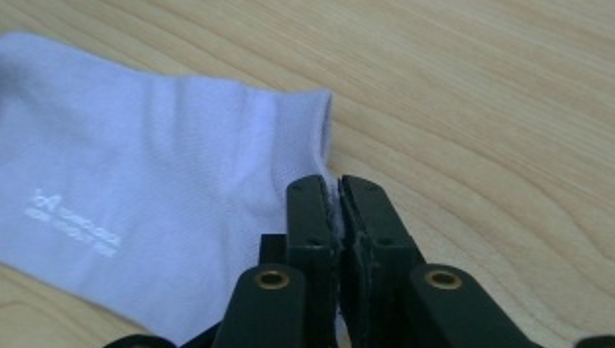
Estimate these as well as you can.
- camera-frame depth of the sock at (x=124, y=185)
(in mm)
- 140 mm
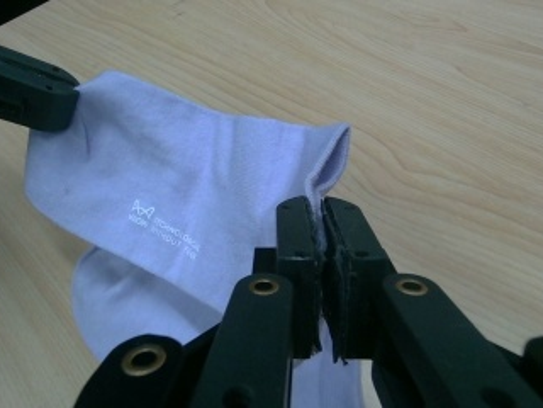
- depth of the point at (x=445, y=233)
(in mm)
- 199 mm
